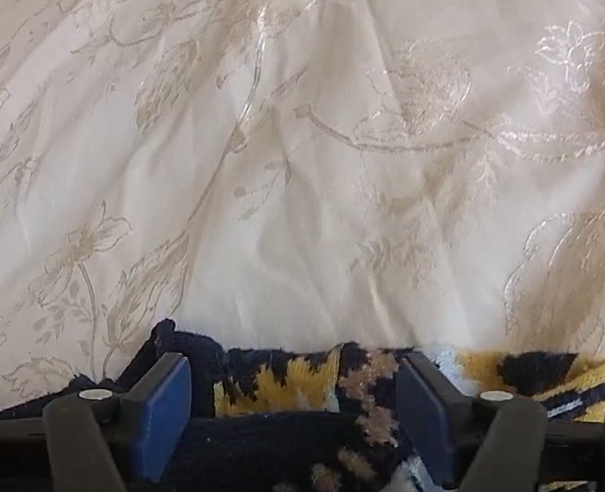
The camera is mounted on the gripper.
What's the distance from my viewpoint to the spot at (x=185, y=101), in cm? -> 32.0 cm
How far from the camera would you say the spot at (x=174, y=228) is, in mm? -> 275 mm
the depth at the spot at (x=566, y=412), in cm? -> 13.7 cm
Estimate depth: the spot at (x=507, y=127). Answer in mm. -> 207 mm
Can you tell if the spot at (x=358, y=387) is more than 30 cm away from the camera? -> no
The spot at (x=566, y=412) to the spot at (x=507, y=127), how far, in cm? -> 10.9 cm
